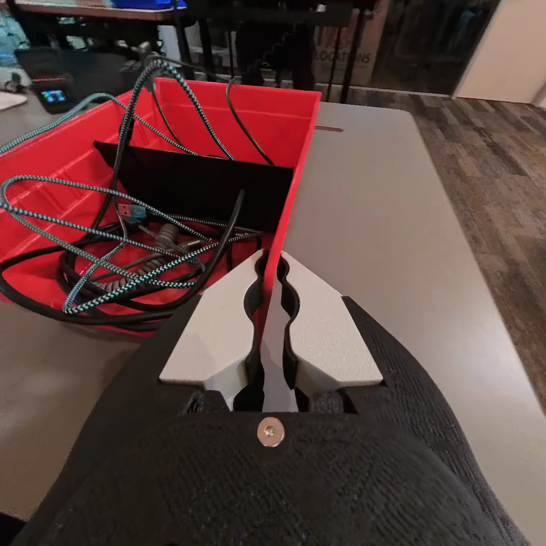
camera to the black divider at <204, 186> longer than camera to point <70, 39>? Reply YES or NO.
NO.

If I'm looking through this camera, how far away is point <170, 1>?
About 1427 millimeters.

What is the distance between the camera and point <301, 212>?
About 298 millimeters.

